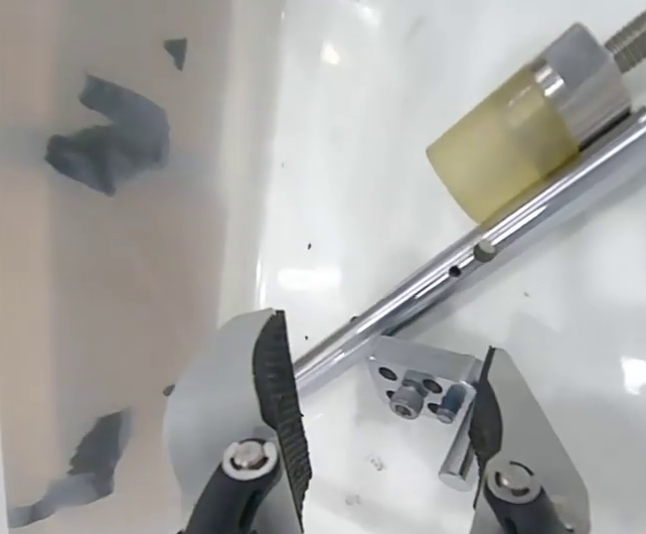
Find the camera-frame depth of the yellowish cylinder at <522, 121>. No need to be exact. 124 mm.
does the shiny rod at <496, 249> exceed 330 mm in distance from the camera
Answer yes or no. No.
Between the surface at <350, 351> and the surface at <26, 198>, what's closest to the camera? The surface at <26, 198>.
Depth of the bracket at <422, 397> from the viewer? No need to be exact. 140 mm.
